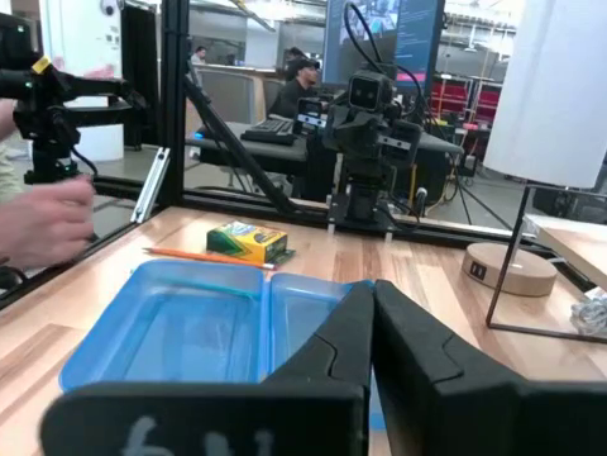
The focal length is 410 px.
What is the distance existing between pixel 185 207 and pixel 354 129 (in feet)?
1.43

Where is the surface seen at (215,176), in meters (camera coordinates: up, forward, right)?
(0.134, 1.092, -0.227)

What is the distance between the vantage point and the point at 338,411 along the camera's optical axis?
0.04m

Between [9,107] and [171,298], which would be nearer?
[171,298]

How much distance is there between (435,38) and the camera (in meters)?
0.94

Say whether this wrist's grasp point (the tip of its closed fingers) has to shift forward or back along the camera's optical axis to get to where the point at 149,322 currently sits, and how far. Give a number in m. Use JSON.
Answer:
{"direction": "forward", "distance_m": 0.311}

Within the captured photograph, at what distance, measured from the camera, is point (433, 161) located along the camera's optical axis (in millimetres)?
1205

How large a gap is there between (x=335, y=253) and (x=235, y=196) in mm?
299

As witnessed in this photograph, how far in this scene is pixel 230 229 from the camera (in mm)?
668

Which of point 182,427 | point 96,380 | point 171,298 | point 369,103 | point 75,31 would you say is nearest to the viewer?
point 182,427

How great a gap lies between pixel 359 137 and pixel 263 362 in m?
0.33

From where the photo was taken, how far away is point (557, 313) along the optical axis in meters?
0.57

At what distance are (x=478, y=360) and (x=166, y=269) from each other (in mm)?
456

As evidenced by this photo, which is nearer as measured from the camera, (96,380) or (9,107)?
(96,380)

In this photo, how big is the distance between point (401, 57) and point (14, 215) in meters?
0.89

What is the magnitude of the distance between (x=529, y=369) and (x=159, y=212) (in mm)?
664

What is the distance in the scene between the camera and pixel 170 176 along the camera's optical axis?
2.746ft

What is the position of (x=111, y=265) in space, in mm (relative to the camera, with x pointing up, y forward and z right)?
(-48, 546, -247)

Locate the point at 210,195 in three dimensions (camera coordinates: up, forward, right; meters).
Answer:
(0.068, 0.884, -0.195)

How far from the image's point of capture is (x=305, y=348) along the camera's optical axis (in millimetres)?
69

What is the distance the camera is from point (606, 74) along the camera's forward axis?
52.4cm

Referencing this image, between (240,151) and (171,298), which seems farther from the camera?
(240,151)

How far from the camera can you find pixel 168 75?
78.1 centimetres

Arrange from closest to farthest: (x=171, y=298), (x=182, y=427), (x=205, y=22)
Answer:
(x=182, y=427) → (x=171, y=298) → (x=205, y=22)

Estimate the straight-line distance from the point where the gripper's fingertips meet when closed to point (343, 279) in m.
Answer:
0.50

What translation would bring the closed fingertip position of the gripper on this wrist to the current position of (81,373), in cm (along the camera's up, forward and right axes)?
(-9.1, 21.4, -18.6)

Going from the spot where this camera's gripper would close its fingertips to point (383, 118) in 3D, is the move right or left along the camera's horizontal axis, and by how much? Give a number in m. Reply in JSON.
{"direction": "right", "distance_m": 0.101}
